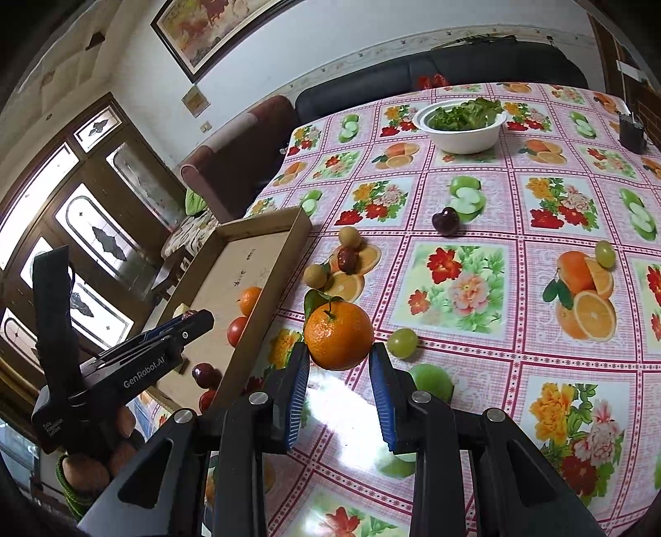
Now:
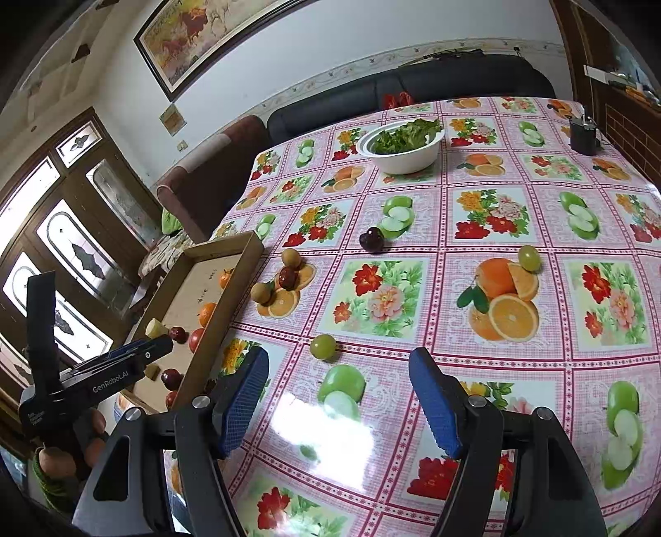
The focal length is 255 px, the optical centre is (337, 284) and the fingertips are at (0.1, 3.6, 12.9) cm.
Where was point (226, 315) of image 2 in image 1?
[273, 301]
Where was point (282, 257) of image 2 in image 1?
[339, 236]
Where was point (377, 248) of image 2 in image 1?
[451, 231]
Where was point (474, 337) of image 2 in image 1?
[562, 335]
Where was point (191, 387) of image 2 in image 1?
[233, 384]
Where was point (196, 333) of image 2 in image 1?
[237, 323]
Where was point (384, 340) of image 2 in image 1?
[472, 336]
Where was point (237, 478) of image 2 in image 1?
[291, 495]
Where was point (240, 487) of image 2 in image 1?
[295, 506]
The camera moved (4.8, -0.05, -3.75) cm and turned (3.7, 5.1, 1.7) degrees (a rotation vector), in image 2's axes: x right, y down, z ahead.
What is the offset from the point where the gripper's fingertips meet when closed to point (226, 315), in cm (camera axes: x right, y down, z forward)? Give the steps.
Match in image 1: (273, 301)
Lens distortion: too large to triangulate
Estimated depth ~ 30.4 cm
Right of the camera ~ -14.3 cm
Down from the camera ~ 4.0 cm
Offset = (right, down, depth) - fingertips = (-14.3, 4.0, 30.4) - (0.1, 3.6, 12.9) = (-14.4, 0.4, 17.5) cm
Between the fingers? no
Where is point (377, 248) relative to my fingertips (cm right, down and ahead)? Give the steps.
Match in image 1: (451, 231)
Lens distortion: too large to triangulate
Estimated depth ~ 28.2 cm
Right of the camera = (x - centre x) * depth / focal length = (377 - 337) * 28.2 / 255 = 4.4 cm
Down from the camera = (y - centre y) * depth / focal length = (248 - 284) * 28.2 / 255 = -4.0 cm
Offset = (right, down, depth) - fingertips = (4.4, -4.0, 28.2) - (0.1, 3.6, 12.9) = (4.3, -7.6, 15.3) cm
Between the fingers? no
